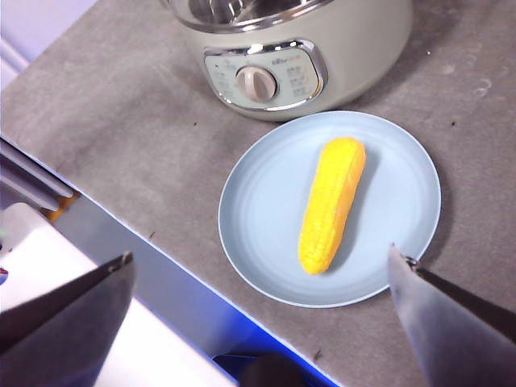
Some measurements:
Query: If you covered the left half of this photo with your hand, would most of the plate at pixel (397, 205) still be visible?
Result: yes
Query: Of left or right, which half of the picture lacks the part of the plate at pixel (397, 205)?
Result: left
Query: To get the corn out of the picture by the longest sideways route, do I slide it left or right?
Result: left
